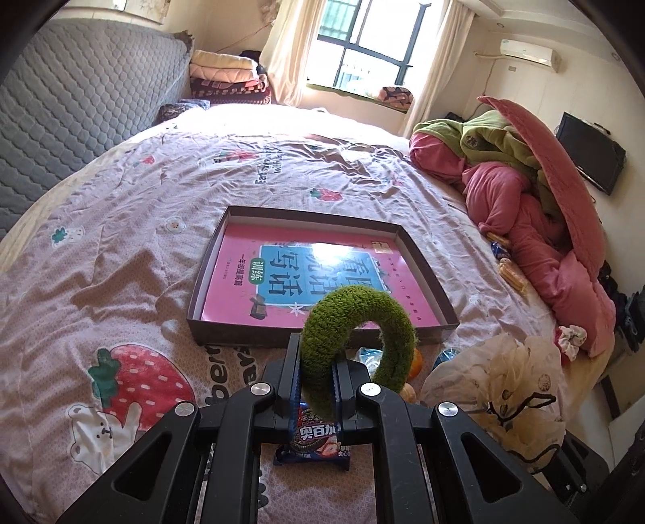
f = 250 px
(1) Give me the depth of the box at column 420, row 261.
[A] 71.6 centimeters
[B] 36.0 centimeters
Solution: [B] 36.0 centimeters
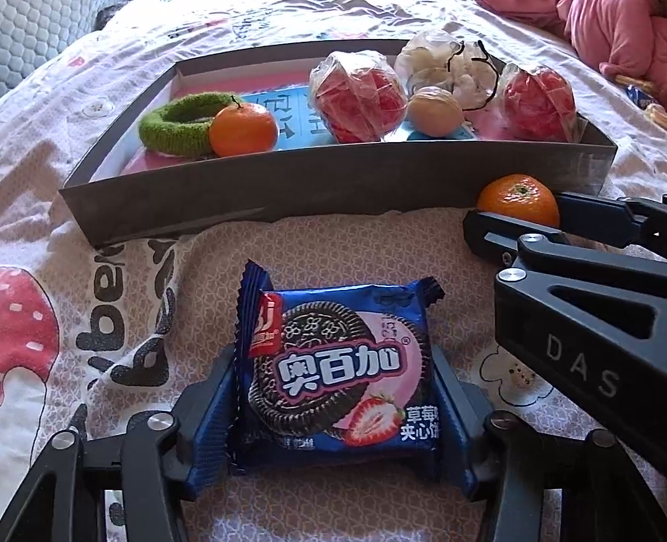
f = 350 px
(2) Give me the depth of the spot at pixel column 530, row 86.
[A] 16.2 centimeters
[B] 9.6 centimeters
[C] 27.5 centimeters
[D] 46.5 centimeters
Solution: [A] 16.2 centimeters
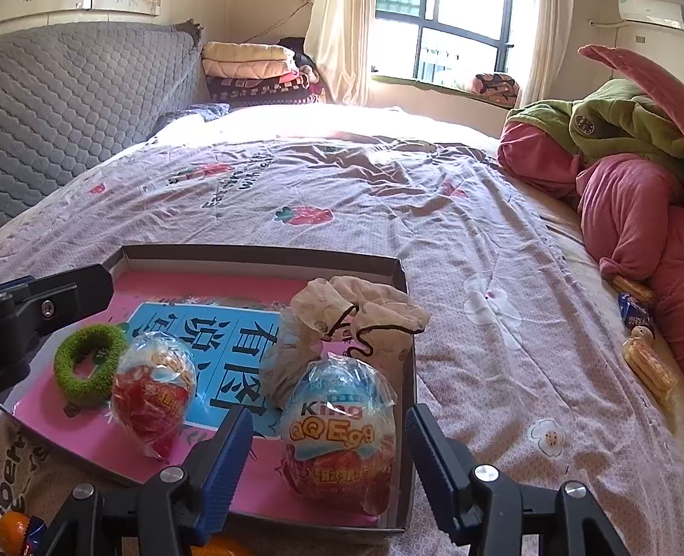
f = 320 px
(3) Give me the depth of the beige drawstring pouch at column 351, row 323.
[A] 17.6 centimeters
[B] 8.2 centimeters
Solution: [A] 17.6 centimeters
